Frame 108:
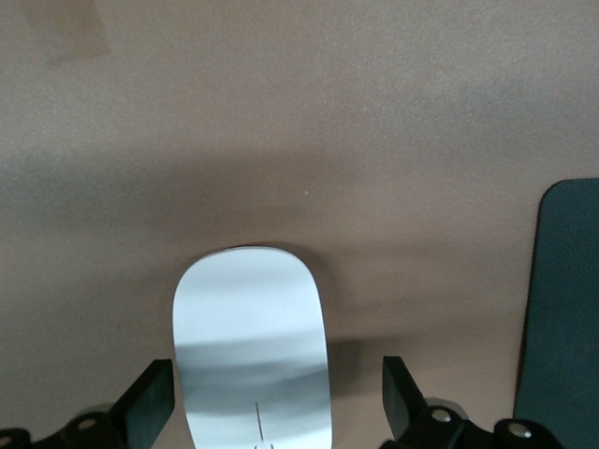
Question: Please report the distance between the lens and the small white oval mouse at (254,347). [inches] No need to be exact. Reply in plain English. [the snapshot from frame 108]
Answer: Looks like 6 inches.

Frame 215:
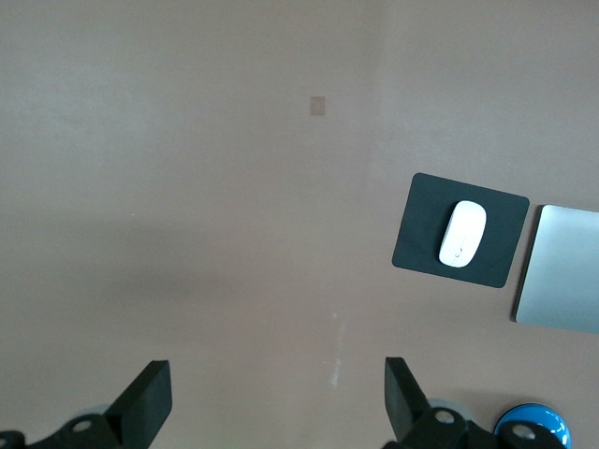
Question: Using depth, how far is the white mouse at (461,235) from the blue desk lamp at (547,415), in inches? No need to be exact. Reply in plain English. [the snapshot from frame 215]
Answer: I get 15 inches.

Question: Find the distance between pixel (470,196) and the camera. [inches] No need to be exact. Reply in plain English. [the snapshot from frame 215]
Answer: Pixel (470,196) sits about 24 inches away.

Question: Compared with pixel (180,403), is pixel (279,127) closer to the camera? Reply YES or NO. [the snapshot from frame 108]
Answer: YES.

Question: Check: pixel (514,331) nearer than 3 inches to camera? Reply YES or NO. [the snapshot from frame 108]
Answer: NO.

